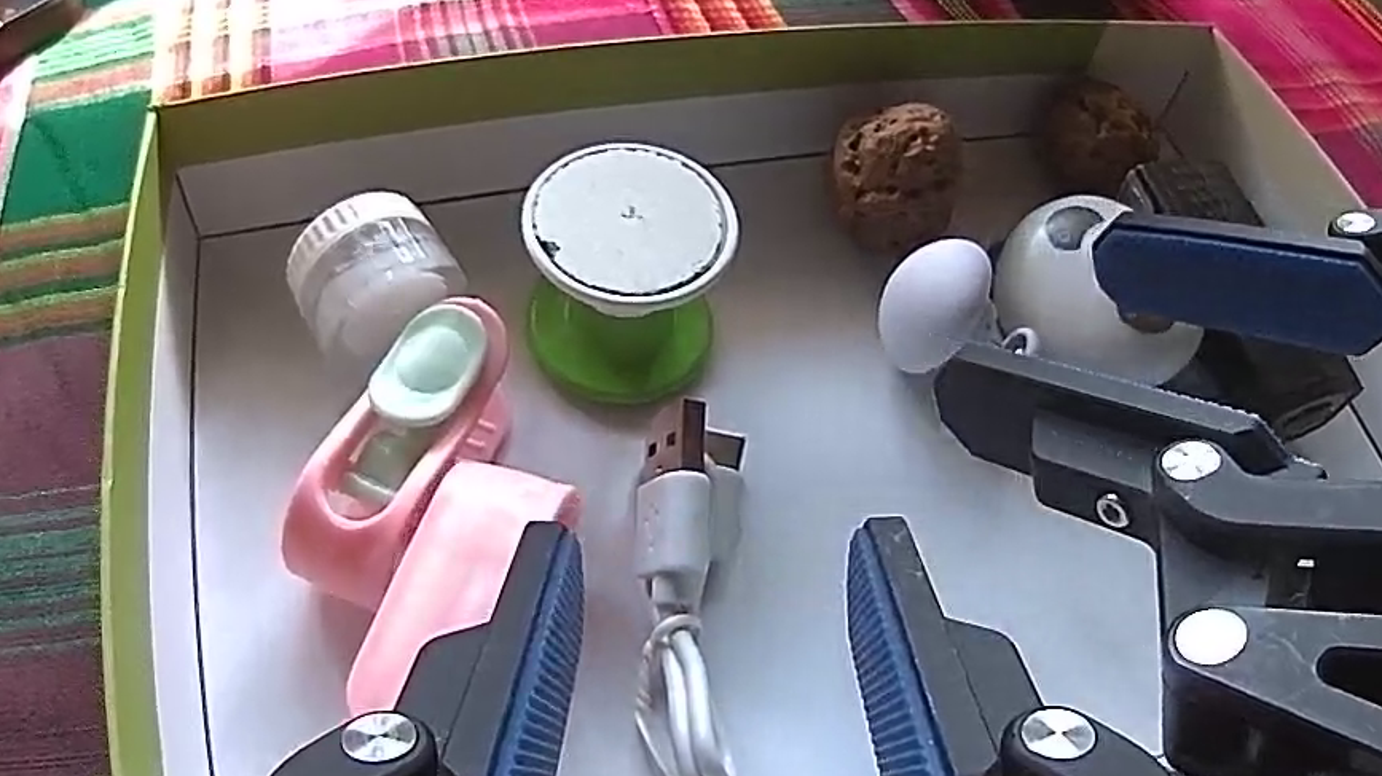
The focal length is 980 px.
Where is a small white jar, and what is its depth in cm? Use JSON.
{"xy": [370, 268], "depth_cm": 14.9}
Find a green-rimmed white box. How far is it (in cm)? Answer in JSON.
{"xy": [139, 332], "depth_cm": 13.1}
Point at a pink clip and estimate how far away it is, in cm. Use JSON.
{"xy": [394, 443], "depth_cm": 13.6}
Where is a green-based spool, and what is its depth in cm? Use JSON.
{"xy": [628, 268], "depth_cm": 14.7}
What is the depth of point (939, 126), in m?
0.18
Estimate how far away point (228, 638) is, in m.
0.13
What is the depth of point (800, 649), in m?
0.15
